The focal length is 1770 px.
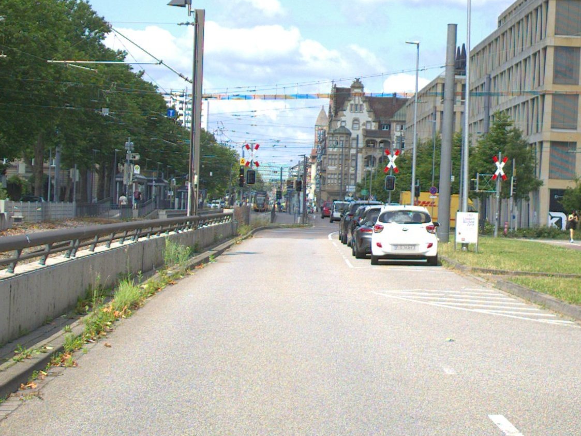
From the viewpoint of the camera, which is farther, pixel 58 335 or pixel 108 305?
pixel 108 305

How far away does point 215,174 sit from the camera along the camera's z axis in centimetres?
4982

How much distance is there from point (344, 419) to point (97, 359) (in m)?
4.78

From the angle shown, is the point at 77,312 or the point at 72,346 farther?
the point at 77,312

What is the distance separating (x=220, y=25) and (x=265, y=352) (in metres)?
32.0

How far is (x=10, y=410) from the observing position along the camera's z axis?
1300 centimetres

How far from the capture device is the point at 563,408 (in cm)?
1396

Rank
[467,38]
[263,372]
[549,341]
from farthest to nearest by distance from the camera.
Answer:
[467,38], [549,341], [263,372]

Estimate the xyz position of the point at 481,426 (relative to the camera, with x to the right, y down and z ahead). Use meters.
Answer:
(1.37, 1.49, 12.71)

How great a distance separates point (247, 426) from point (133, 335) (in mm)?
7956

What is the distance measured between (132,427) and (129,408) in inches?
46.0

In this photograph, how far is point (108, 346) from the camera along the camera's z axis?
1877 centimetres

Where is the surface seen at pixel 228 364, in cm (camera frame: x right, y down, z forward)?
(-60, 141, 1720)

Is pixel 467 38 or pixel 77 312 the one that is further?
pixel 467 38

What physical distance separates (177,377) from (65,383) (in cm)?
120

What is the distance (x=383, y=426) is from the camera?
12.7 metres

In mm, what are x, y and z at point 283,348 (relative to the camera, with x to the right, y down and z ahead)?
(-75, 1404, 19160)

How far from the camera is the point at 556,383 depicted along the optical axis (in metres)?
16.0

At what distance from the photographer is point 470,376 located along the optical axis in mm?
16416

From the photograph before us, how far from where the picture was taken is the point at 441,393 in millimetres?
14892

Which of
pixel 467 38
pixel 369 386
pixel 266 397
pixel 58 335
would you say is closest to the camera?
pixel 266 397

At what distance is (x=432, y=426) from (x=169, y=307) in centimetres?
1340

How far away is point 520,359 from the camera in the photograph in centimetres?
1850
